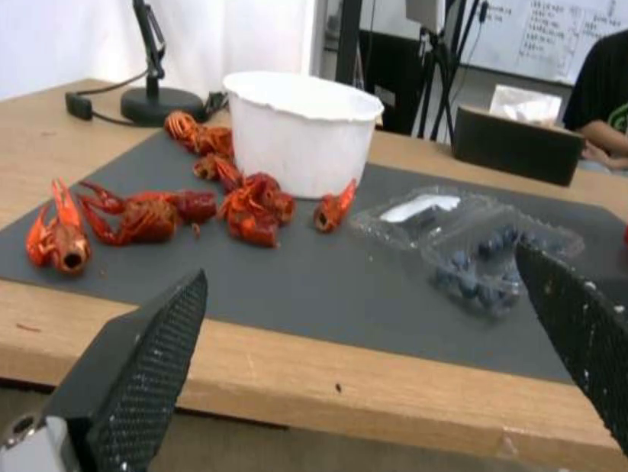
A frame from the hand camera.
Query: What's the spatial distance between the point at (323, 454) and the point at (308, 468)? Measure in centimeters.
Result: Somewhere around 6.2 centimeters.
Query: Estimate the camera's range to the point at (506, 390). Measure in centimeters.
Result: I'd say 26.4 centimeters.
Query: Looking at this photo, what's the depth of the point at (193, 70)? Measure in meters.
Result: Its depth is about 0.852 meters.
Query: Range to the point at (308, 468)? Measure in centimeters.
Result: Close to 110.5 centimeters.
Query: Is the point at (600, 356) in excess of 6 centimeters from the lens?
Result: yes
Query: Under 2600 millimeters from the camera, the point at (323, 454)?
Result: yes
